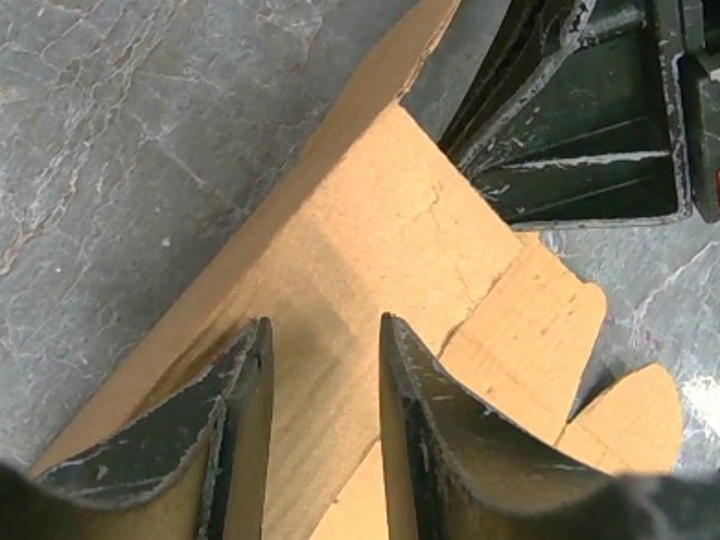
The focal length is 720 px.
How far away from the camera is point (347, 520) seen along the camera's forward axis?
244 millimetres

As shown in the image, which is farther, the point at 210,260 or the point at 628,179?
the point at 210,260

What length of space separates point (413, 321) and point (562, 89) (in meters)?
0.072

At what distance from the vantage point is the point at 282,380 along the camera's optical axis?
15.3cm

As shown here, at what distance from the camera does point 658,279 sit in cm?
29.8

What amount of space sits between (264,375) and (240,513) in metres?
0.033

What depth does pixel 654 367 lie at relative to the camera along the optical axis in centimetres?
29.0

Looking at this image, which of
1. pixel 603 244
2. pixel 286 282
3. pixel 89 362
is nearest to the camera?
pixel 286 282

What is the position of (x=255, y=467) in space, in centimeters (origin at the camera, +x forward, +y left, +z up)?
(11.1, 1.6, -3.0)

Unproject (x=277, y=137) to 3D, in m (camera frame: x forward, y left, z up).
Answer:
(0.247, 0.029, 0.046)

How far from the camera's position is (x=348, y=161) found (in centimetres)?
15.9

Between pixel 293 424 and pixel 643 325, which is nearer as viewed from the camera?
pixel 293 424

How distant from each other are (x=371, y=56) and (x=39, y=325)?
139 millimetres

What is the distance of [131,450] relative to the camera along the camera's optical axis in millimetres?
82

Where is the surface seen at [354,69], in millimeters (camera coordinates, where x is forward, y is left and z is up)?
(258, 2, 72)

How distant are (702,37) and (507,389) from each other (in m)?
0.144

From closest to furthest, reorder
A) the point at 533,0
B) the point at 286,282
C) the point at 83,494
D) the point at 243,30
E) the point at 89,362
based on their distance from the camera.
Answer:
the point at 83,494
the point at 286,282
the point at 533,0
the point at 89,362
the point at 243,30

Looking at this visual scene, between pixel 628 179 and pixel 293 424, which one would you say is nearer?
pixel 293 424

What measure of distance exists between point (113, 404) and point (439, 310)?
8.3 centimetres

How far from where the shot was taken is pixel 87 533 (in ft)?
0.145

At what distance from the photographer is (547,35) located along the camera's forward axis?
6.82 inches

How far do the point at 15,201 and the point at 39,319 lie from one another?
0.121 feet

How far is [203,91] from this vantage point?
0.783 feet
